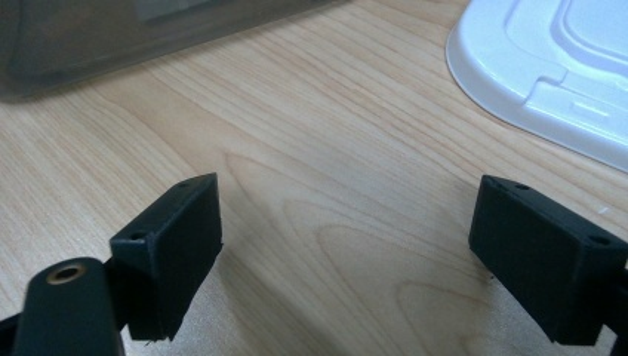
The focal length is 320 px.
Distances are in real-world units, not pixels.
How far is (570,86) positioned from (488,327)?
90 mm

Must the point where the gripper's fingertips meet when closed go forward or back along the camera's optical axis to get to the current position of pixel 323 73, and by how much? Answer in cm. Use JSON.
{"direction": "forward", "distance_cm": 2.8}

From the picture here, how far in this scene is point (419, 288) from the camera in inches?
3.76

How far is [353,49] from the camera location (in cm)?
14.7

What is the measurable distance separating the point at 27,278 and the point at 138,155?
0.174ft

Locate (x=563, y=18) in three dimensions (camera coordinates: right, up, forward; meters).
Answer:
(0.103, 0.066, 0.132)

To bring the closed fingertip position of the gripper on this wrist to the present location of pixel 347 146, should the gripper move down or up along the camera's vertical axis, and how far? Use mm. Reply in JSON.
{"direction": "up", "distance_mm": 18}

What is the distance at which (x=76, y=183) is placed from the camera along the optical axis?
0.398 feet

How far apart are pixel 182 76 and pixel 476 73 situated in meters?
0.124

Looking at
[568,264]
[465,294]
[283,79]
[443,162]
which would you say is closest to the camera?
[568,264]

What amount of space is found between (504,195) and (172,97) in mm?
130

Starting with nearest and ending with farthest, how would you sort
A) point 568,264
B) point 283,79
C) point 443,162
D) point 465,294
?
1. point 568,264
2. point 465,294
3. point 443,162
4. point 283,79

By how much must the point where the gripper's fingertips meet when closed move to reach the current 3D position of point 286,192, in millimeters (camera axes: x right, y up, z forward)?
(-18, 1, 1)

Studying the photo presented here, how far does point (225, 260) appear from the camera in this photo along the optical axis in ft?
0.338

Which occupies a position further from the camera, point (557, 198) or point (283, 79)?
point (283, 79)

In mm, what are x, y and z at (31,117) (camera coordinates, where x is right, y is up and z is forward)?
(-122, 26, 139)

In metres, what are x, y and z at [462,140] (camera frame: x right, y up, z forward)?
(0.056, 0.014, 0.120)

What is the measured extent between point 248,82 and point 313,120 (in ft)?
0.120

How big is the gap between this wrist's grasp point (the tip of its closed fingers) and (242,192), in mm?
34

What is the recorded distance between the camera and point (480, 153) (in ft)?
0.381

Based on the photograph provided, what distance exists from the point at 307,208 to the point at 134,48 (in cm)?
12.2

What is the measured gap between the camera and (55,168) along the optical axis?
125 mm

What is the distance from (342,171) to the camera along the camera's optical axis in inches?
4.58

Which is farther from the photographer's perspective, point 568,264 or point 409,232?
point 409,232

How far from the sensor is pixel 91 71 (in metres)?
0.151

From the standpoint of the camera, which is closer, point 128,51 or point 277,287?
point 277,287

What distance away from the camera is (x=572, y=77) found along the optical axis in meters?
0.116
